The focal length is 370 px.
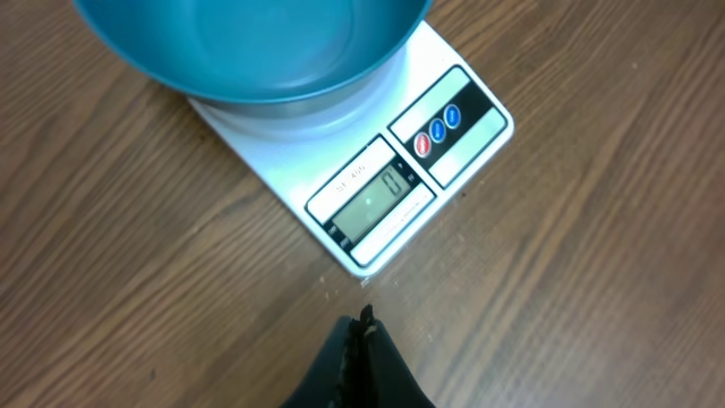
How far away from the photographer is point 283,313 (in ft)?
0.769

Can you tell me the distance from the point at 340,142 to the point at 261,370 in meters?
0.151

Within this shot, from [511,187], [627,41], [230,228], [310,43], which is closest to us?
[310,43]

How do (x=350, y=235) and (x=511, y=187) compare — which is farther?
(x=511, y=187)

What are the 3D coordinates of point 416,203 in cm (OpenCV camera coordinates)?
(3.3, -0.1, 23.6)

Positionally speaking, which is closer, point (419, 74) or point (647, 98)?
point (419, 74)

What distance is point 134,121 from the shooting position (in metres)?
0.244

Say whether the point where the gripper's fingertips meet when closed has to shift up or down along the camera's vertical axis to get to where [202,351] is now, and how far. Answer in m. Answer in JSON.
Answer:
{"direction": "down", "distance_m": 0.057}

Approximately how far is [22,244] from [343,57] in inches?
9.08

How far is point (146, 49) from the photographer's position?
0.585 ft

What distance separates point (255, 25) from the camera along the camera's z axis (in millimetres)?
217

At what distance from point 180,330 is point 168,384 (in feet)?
0.107

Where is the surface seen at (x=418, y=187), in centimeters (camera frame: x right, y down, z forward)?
(3.5, -1.1, 23.7)

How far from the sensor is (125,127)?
0.243 meters

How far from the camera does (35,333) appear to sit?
220mm

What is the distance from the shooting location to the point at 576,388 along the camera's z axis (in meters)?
0.244

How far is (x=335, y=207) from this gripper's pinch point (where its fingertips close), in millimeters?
138

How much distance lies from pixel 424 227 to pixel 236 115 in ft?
0.450

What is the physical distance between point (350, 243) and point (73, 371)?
0.184 metres

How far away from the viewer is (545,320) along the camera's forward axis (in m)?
0.249

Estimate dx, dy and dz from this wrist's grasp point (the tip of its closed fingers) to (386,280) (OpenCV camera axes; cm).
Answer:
(1.6, 1.6, 14.8)

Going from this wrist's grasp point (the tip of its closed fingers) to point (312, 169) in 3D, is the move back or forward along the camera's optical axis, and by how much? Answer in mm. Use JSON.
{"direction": "forward", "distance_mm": 133}

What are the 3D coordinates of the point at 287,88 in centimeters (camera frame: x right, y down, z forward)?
(-4.5, -6.7, 21.3)

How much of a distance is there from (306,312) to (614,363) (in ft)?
0.695

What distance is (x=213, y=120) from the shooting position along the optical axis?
0.225 m

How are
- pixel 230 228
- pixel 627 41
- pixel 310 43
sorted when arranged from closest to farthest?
pixel 310 43 → pixel 230 228 → pixel 627 41

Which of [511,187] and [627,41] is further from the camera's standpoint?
[627,41]
